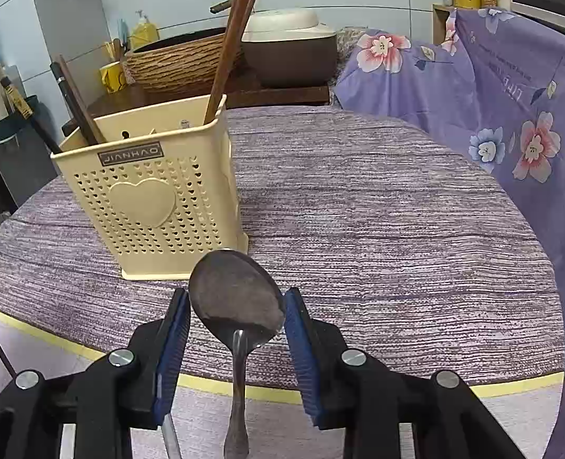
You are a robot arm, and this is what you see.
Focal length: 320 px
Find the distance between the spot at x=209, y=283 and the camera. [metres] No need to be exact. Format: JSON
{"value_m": 0.12}
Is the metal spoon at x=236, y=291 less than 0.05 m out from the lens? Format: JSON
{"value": false}
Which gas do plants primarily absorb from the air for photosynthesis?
Carbon dioxide
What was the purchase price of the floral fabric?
The photo cannot show that.
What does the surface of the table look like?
The table is covered with a greyish, streaked pattern that resembles wood grain.
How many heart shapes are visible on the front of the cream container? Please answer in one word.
One
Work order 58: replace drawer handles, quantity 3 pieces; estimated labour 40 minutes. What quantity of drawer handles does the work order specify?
The work order specifies 3 pieces.
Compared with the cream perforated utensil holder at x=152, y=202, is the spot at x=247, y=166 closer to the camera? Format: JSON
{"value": false}
